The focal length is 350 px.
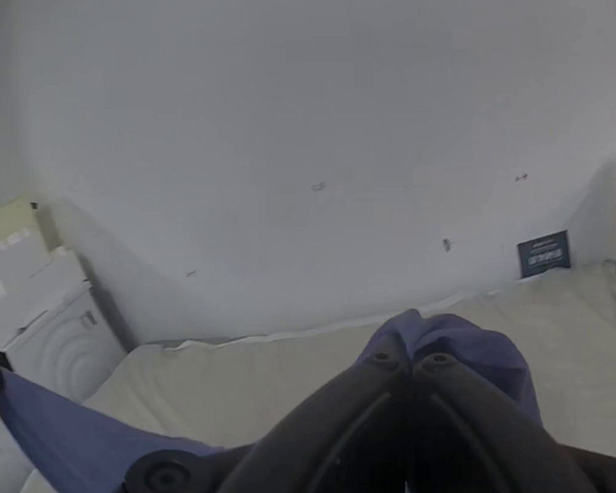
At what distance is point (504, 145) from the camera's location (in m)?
0.850

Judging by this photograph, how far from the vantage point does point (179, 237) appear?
4.403 feet

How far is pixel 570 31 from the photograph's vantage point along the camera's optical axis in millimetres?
641

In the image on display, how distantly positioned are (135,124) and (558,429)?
155.3 centimetres

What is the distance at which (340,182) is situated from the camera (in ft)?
3.442

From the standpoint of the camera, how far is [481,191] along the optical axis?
3.040ft

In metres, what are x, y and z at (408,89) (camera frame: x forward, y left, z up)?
(0.874, -0.268, 0.438)

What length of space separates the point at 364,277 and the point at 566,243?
68.6 cm

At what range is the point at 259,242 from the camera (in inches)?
48.32

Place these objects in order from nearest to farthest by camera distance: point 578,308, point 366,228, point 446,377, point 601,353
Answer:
point 446,377 < point 601,353 < point 578,308 < point 366,228

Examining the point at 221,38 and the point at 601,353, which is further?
the point at 221,38

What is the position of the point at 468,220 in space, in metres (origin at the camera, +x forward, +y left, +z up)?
(0.975, -0.482, 0.073)

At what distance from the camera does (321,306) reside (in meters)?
1.258

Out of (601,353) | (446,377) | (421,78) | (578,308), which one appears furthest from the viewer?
(421,78)

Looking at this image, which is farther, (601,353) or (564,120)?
(564,120)

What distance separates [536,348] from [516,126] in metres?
0.618

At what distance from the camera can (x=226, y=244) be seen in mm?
1276

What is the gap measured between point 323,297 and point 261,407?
0.454 meters

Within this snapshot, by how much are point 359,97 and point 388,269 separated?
0.551 meters

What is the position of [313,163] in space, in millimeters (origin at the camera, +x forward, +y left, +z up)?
(1052, -11, 252)

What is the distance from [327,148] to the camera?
3.345 feet

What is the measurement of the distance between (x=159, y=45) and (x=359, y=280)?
42.53 inches
